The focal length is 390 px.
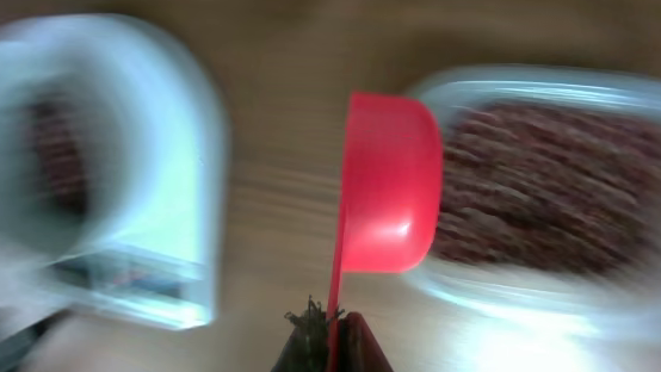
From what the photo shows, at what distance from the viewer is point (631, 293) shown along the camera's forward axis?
0.21 m

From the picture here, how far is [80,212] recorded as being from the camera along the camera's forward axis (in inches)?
10.34

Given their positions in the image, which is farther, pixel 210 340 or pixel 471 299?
pixel 210 340

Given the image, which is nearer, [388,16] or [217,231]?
[388,16]

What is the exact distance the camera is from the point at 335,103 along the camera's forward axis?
10.25 inches

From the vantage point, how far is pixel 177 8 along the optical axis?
0.27 metres

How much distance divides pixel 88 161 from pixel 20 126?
2.06 inches

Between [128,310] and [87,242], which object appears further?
[128,310]

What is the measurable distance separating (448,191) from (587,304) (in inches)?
3.84

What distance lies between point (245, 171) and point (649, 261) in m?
0.26

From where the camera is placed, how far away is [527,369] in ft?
0.91

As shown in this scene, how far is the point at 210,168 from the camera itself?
10.54 inches

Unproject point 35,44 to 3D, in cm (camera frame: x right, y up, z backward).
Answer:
(-19.0, 9.1, -25.2)

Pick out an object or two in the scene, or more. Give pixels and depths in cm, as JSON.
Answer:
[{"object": "red scoop", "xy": [384, 183], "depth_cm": 8.9}]

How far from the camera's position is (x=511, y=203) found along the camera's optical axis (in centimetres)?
20.5

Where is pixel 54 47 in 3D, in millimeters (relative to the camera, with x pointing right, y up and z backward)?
(-176, 88, -249)

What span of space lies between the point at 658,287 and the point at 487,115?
5.51 inches

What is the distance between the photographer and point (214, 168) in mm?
270
